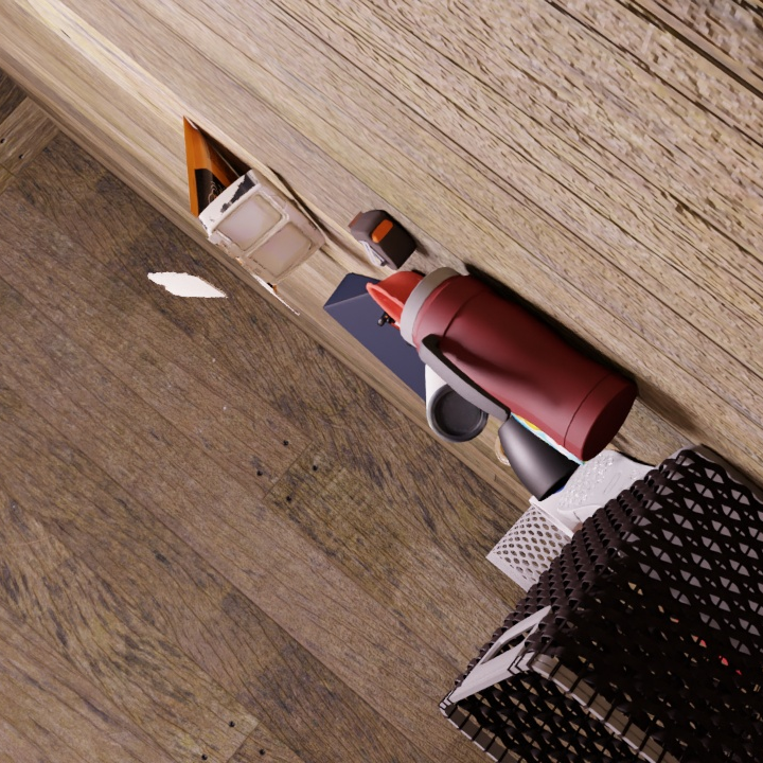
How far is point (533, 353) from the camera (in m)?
0.775
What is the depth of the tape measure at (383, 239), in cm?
92.7
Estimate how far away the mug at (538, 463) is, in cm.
121.5
